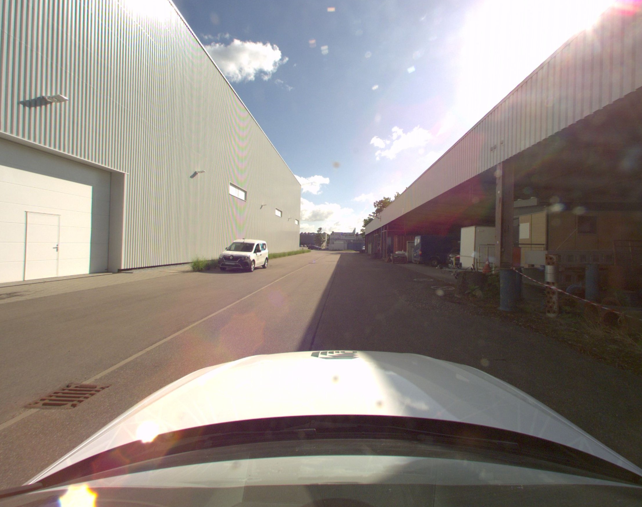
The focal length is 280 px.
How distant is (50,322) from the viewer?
5.66 m

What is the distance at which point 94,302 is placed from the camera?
720 centimetres

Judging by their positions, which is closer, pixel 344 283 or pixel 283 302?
pixel 283 302

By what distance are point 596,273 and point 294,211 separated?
165 feet

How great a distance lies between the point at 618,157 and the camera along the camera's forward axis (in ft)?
34.5

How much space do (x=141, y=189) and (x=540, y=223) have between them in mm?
16765

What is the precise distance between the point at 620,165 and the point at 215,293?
55.1 feet

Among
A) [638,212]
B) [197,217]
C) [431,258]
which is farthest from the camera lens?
[431,258]

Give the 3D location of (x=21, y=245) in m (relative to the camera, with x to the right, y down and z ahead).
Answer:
(-9.72, -0.28, 9.52)

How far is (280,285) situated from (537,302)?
8.15 m

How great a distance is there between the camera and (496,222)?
26.5 feet

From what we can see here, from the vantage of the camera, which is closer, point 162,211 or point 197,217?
point 162,211

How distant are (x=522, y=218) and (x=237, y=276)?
11989mm

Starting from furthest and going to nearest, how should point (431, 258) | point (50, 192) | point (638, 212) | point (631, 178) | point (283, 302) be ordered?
point (431, 258) > point (631, 178) > point (50, 192) > point (638, 212) > point (283, 302)

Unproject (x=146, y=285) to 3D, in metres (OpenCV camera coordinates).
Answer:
(-6.02, 1.07, 10.00)

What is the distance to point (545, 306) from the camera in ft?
19.7

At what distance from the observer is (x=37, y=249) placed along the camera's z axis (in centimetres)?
1003

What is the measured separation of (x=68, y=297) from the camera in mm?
7503

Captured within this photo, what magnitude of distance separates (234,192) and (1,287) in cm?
1815

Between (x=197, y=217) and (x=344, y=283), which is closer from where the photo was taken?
(x=344, y=283)

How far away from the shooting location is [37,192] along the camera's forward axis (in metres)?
9.92

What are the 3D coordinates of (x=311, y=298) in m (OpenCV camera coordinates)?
(-0.26, 1.29, 8.31)

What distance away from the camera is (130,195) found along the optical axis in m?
13.1
